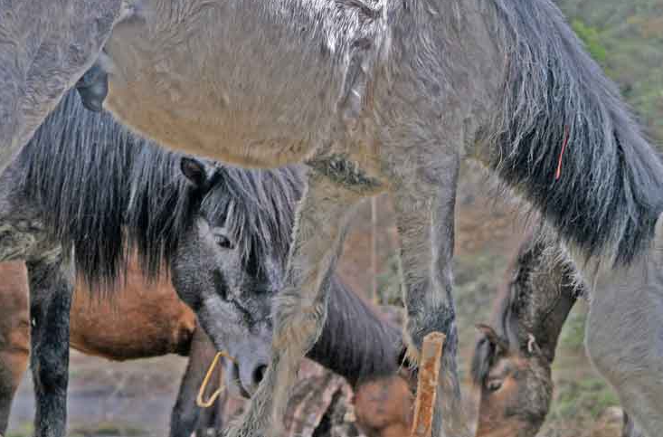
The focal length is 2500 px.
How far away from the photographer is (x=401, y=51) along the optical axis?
9.01 m

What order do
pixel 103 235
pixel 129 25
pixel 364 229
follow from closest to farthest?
pixel 129 25 → pixel 103 235 → pixel 364 229

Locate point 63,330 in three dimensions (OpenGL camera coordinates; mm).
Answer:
(-1228, -515, -11503)

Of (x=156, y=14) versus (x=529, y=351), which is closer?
(x=156, y=14)

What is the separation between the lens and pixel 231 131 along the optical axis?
348 inches

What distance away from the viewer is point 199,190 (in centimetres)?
1255

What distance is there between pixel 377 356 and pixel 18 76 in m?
8.02

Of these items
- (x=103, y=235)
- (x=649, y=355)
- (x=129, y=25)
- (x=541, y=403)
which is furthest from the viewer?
(x=541, y=403)

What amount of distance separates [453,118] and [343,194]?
3.11 ft

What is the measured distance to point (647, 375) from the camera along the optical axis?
32.5 ft

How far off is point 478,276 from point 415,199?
54.6 feet

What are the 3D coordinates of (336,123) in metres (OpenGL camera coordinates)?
(0.02, 0.34, -9.02)

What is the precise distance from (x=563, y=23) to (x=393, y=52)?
1214mm

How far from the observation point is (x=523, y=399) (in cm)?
1572

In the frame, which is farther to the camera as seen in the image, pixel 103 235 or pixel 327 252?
pixel 103 235

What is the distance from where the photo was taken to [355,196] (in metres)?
9.97

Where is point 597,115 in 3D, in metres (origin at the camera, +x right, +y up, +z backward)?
(1.04, 0.41, -9.84)

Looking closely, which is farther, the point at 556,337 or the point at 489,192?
the point at 556,337

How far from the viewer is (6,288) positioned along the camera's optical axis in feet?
47.6

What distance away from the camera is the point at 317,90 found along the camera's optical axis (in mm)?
8795

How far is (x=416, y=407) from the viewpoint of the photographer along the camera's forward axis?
7.84m

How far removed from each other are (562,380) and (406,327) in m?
12.7

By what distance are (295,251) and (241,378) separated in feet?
7.10
